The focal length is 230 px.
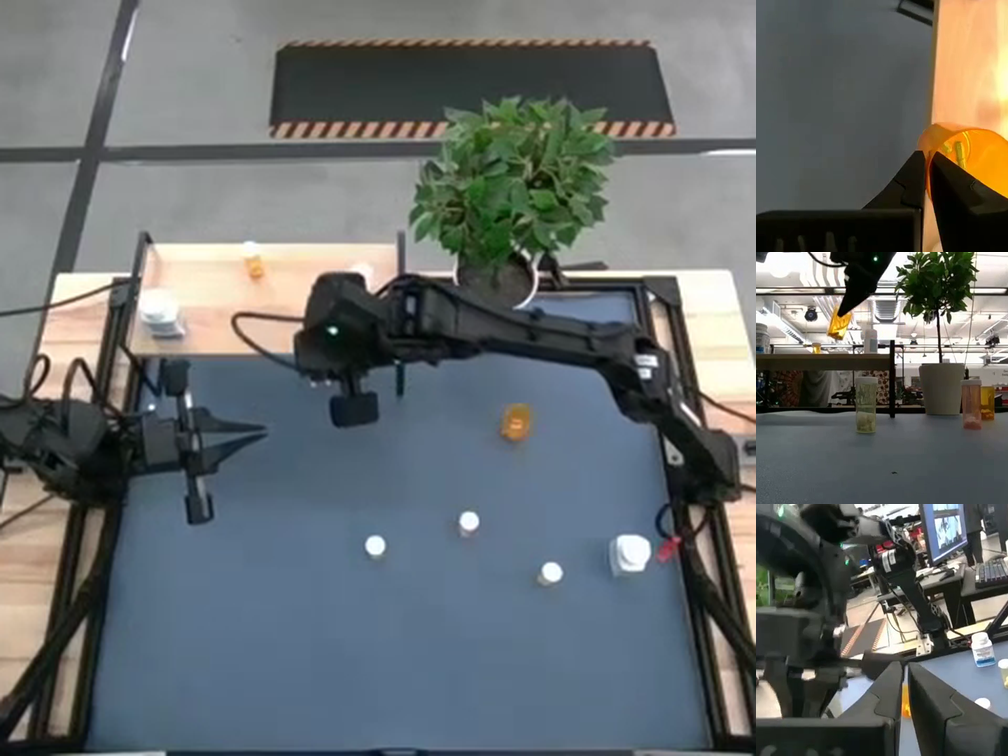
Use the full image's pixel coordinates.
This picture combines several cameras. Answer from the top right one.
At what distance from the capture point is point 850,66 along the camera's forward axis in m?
0.341

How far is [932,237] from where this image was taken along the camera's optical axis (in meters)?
0.173

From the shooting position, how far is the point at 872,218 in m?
0.035

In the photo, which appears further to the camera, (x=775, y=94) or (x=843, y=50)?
(x=843, y=50)

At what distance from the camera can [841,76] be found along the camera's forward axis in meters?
0.333

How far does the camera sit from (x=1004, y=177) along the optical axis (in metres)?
0.118

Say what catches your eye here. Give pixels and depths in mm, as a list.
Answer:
- orange round (976, 164): 126 mm

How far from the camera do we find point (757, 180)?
0.279 m

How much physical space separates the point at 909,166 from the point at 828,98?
0.253 meters

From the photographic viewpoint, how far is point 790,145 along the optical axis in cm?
29.6

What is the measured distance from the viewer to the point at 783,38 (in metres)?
0.318

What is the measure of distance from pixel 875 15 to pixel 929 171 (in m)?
0.343

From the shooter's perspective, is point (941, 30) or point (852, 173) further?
point (852, 173)

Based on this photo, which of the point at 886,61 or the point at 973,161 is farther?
the point at 886,61

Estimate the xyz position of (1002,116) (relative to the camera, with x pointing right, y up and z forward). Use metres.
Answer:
(0.126, 0.011, 0.225)

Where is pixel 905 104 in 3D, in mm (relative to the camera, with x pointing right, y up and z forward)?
(38, 33, 356)

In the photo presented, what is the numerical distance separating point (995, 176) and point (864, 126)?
22.8cm

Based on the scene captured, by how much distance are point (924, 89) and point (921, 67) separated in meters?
0.040
